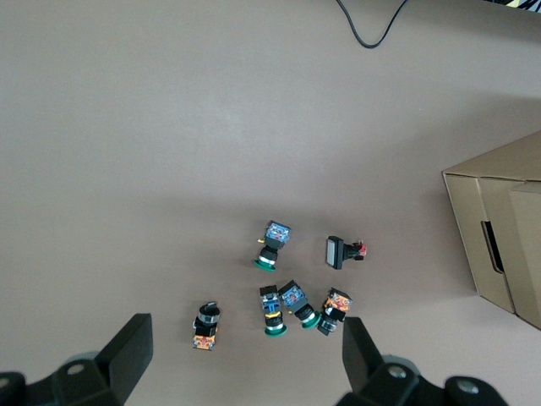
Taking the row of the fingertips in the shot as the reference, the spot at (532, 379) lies below it.
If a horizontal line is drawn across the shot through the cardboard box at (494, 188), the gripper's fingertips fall below it.
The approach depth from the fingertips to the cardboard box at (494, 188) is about 28 cm.
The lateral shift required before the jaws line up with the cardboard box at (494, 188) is 32 cm right.
